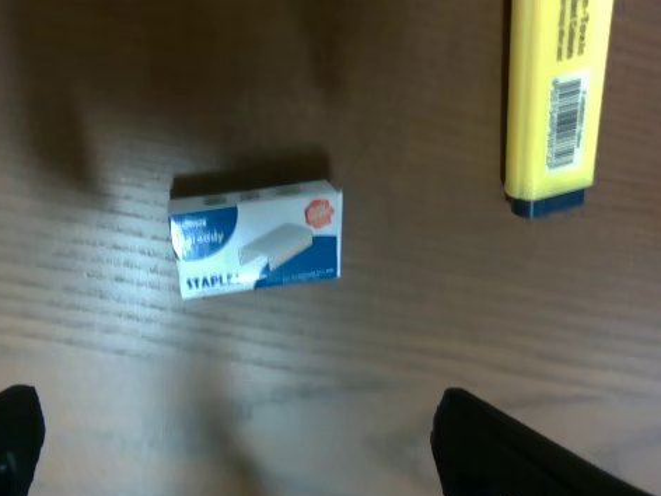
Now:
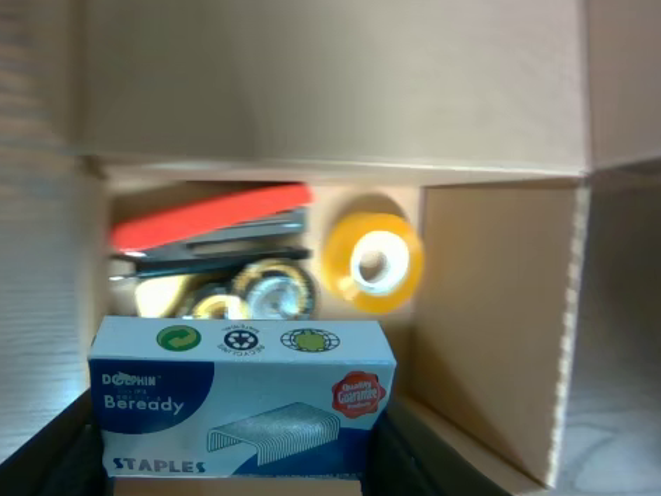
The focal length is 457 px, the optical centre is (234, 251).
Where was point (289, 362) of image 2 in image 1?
moved
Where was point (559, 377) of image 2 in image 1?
out of view
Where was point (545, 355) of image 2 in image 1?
out of view
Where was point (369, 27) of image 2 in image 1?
out of view
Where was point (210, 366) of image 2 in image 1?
moved
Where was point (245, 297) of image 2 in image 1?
out of view
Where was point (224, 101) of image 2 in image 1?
out of view
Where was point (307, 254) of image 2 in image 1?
out of view
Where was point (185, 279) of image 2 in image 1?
out of view
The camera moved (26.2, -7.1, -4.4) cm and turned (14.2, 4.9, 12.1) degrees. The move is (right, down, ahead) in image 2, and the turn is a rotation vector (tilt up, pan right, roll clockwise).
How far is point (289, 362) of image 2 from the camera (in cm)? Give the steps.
In image 1: it moved, so can't triangulate
Depth ≈ 7.5 cm
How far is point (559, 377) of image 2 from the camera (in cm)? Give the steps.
In image 1: out of view, so can't triangulate
Depth ≈ 18.5 cm
